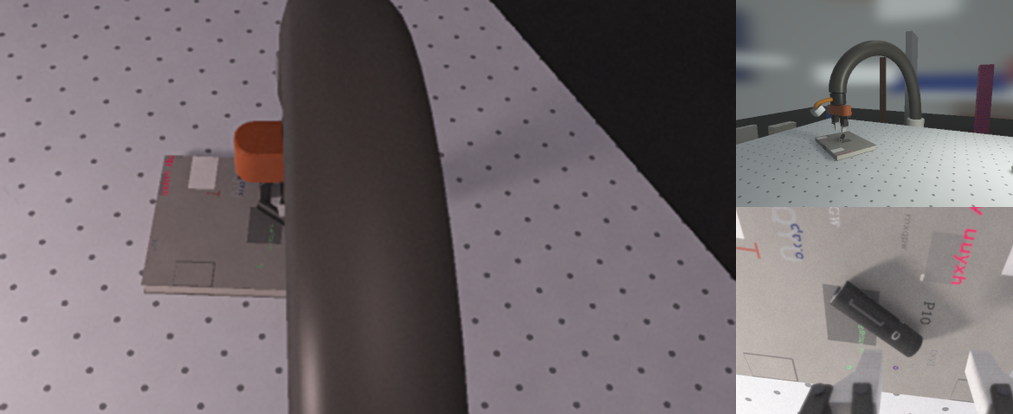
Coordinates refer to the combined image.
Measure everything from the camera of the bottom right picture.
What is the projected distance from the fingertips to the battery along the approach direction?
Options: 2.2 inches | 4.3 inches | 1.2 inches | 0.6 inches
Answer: 0.6 inches
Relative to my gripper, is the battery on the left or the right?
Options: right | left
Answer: left
